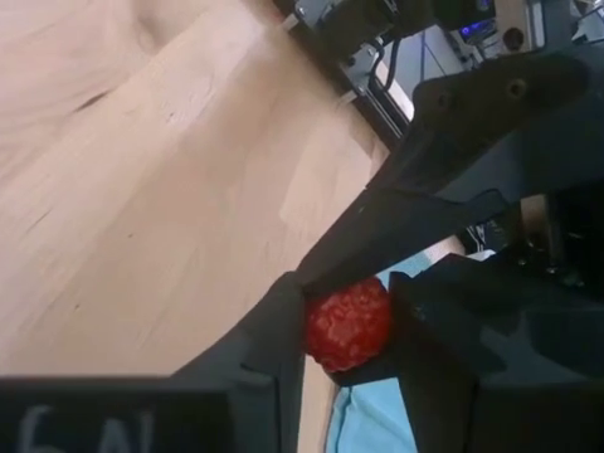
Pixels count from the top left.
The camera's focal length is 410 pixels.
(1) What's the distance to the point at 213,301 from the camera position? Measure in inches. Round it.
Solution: 9
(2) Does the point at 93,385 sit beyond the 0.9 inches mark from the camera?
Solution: yep
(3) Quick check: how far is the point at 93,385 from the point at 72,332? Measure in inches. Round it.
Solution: 7
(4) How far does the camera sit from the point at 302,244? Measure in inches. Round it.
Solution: 12
